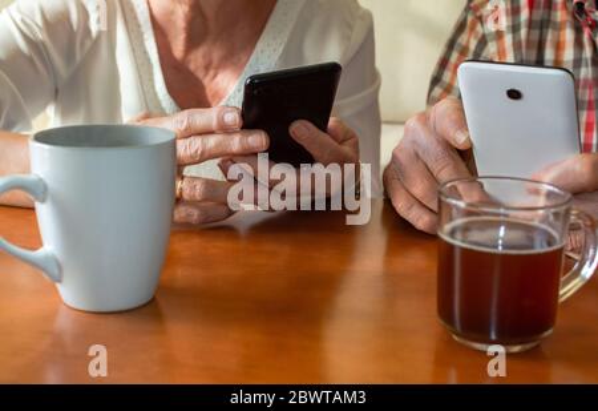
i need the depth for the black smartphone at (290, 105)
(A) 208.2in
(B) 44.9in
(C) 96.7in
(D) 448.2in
B

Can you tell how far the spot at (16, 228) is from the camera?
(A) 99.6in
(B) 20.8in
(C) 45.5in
C

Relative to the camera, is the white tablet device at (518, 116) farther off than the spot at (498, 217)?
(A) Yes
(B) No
A

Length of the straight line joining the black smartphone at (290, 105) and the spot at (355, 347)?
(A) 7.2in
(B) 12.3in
B

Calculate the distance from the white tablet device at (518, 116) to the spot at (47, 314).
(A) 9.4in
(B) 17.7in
B

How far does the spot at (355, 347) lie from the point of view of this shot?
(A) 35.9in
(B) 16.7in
A

